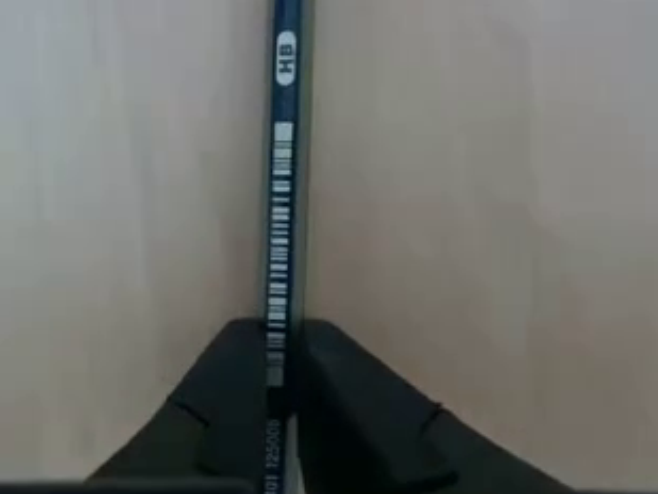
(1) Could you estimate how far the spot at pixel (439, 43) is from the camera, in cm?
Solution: Depth: 10.5 cm.
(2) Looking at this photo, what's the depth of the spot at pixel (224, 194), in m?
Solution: Depth: 0.103 m.
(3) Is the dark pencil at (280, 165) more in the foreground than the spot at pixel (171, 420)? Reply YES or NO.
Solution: NO
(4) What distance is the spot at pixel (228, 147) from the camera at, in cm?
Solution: It's roughly 10.3 cm from the lens.
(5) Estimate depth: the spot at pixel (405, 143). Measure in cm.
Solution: The depth is 10.5 cm.
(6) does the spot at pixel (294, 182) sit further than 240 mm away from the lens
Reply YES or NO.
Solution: NO
